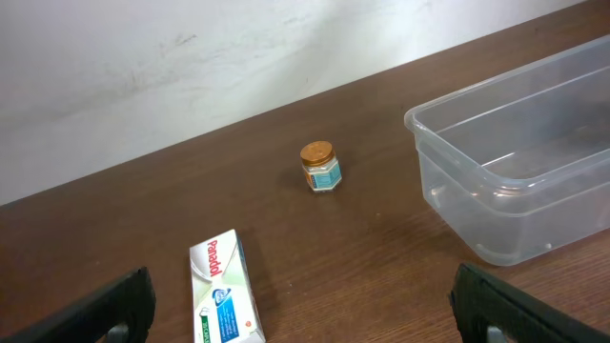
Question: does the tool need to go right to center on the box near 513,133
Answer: yes

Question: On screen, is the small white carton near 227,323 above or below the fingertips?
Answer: below

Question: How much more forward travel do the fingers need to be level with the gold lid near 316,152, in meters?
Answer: 0.270 m

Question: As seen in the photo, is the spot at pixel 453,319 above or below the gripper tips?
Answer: below

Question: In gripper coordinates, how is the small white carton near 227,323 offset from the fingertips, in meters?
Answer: left by 0.061 m, down by 0.141 m and forward by 0.094 m

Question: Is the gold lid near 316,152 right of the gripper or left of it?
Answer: right

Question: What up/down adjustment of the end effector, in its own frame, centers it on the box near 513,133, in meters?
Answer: down by 0.035 m

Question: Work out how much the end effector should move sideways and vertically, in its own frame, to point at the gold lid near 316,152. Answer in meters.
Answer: right by 0.013 m and down by 0.069 m

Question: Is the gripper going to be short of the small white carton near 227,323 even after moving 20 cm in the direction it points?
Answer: no

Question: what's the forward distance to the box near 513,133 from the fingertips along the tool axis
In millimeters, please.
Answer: 243 mm

